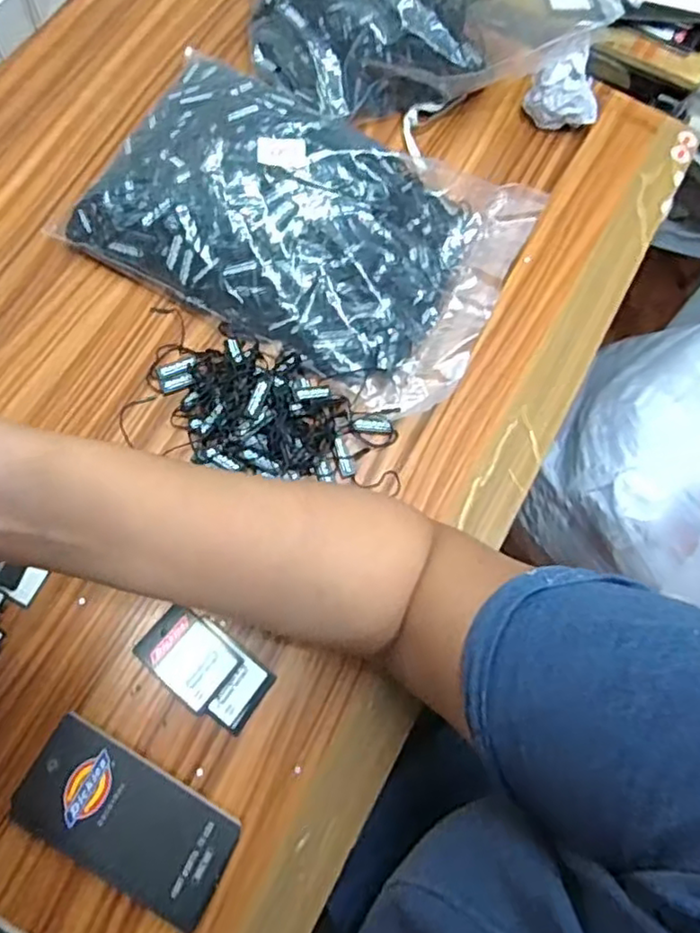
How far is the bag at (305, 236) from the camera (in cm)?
43.8
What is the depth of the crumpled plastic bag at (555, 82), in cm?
48.5
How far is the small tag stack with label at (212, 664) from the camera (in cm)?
37.0
